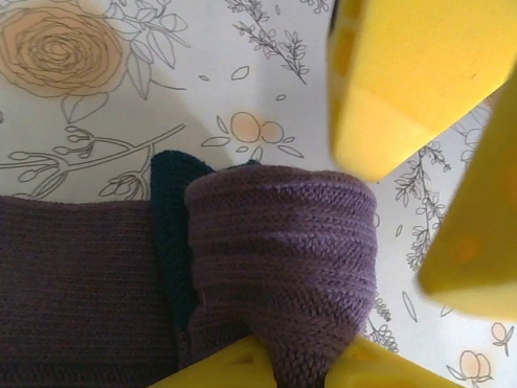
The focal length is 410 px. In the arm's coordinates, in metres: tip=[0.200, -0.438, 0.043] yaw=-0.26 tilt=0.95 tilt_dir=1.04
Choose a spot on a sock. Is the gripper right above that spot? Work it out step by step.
Sock: at (283, 243)
Where the gripper would land: (300, 358)
Error right in the picture ≈ -0.012 m
Error up in the picture ≈ 0.018 m
Picture right, in the arm's axes = (cos(yaw), sin(yaw)) = (cos(-0.26), sin(-0.26)) = (0.966, -0.257)
Picture up, in the arm's axes = (-sin(yaw), cos(yaw)) = (0.257, 0.966)
Move = error right × picture right + error up × picture up = -0.012 × (0.966, -0.257) + 0.018 × (0.257, 0.966) = (-0.007, 0.020) m
New position = tip + move = (0.200, -0.438) + (-0.007, 0.020) = (0.193, -0.418) m
Distance to move = √((-0.007)² + 0.020²) = 0.021 m
Lined up (within 0.02 m)? 0.021 ≥ 0.02, so no
